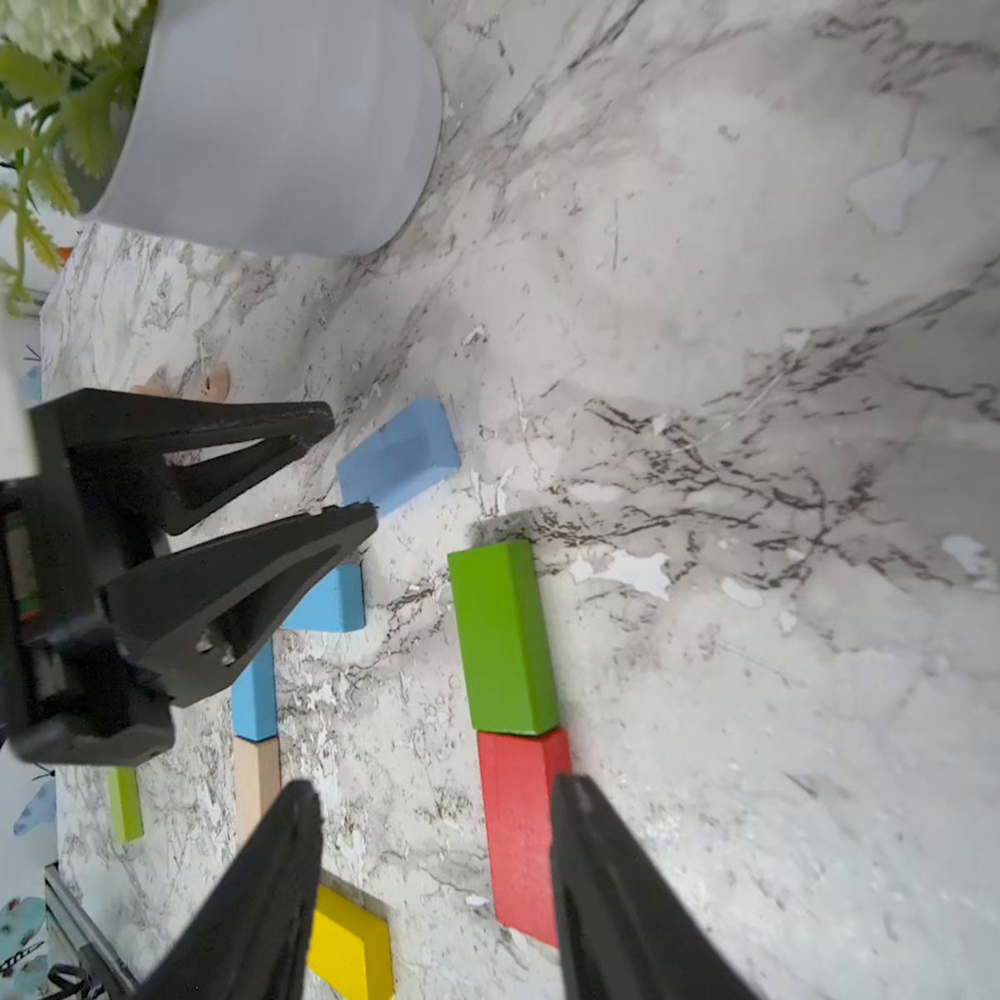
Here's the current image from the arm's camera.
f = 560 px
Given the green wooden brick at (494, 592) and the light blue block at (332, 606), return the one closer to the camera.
green wooden brick
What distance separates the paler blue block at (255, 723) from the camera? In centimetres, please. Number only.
31.8
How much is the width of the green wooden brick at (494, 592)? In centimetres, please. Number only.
3.1
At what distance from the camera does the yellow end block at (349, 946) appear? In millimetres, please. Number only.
254
